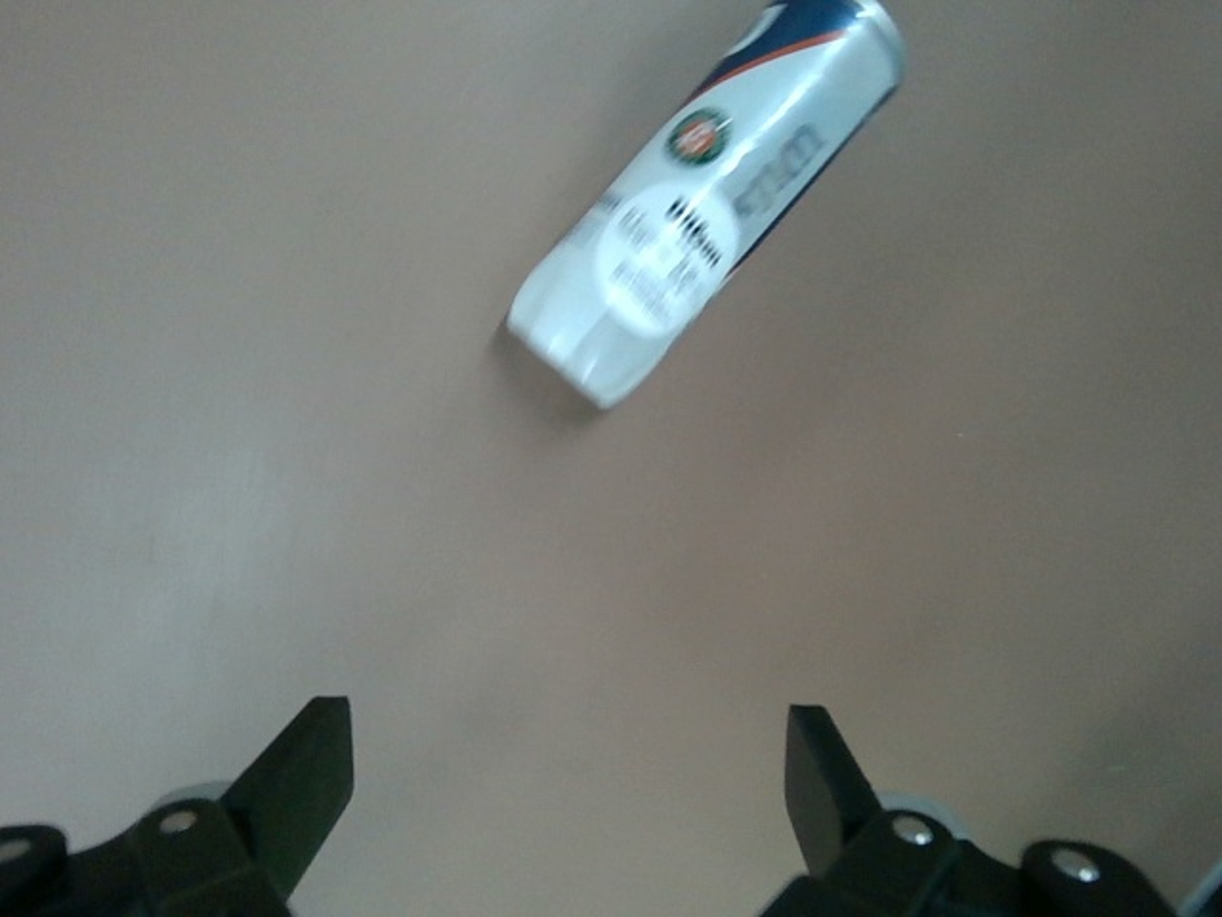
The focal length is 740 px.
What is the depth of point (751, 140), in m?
0.330
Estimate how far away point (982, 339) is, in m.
0.461
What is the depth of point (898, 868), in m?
0.097
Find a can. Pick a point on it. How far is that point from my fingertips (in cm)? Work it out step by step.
Where the fingertips would meet: pixel (570, 746), depth ≈ 16.4 cm
Can: pixel (701, 195), depth ≈ 33.0 cm
Forward = object depth - fingertip depth = 33.0 - 16.4 = 16.6 cm
Right of the fingertips ≈ 4.8 cm
Down from the fingertips ≈ -18.3 cm
Distance = √(forward² + right² + down²) = √(16.6² + 4.8² + (-18.3)²) = 25.2 cm
